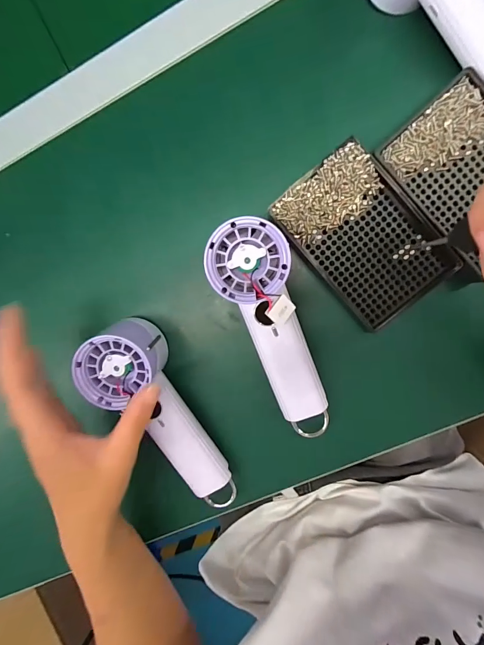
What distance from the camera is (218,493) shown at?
1.019 ft

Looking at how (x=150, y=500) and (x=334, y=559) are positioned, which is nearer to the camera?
(x=334, y=559)

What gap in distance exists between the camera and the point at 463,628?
23.7cm

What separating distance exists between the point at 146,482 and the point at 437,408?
0.315 meters

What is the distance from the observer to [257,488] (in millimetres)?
324

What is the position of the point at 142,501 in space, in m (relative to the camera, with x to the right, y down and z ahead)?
(-0.112, 0.201, 0.373)

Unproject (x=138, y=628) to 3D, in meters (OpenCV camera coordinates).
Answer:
(-0.094, 0.278, 0.301)

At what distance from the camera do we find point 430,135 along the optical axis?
0.862 ft

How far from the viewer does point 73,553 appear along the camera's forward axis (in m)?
0.250

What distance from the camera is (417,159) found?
0.883ft

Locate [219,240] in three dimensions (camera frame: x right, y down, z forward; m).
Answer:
(-0.016, -0.061, 0.246)

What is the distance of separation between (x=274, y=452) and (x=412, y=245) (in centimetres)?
22.8

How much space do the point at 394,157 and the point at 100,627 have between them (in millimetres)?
461

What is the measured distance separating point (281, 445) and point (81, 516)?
183 mm

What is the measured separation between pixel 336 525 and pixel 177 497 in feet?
0.615

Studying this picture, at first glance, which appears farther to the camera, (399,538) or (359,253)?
(399,538)

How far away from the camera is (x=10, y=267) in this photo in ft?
1.119

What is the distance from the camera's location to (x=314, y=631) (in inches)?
11.42

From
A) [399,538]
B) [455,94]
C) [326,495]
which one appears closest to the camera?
[455,94]

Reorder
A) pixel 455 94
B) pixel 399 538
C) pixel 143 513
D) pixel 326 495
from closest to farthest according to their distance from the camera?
1. pixel 455 94
2. pixel 399 538
3. pixel 143 513
4. pixel 326 495

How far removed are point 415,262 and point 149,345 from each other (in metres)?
0.232

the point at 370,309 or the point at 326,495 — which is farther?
the point at 326,495

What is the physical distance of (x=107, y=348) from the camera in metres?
0.271
